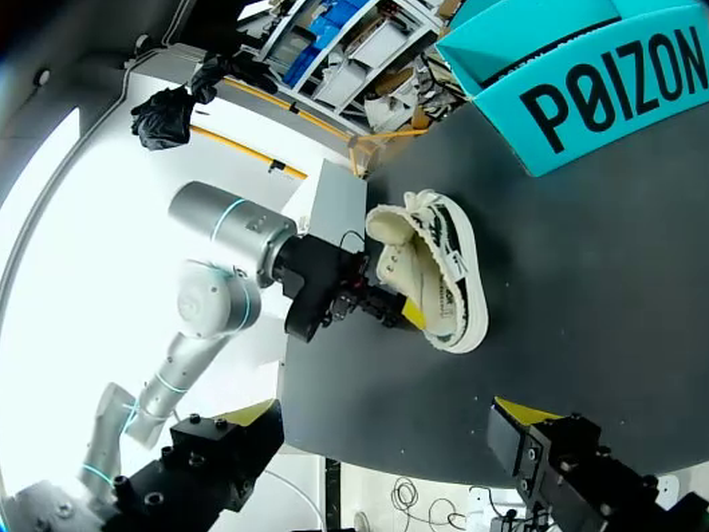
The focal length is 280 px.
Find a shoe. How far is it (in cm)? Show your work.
Position in the image: (432, 284)
Edges: (386, 285), (478, 262)
Size in pixels = √((478 − 386)² + (285 − 262)²) = 95 px
Actual size ≈ 12.3 cm
Depth = focal length × actual size / size in pixels = 280 × 12.3 / 95 = 36.3 cm
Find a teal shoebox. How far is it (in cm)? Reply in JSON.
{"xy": [560, 99], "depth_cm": 20.1}
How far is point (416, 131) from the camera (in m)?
1.82
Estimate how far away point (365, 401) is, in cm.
47.6
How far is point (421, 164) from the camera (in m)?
0.54
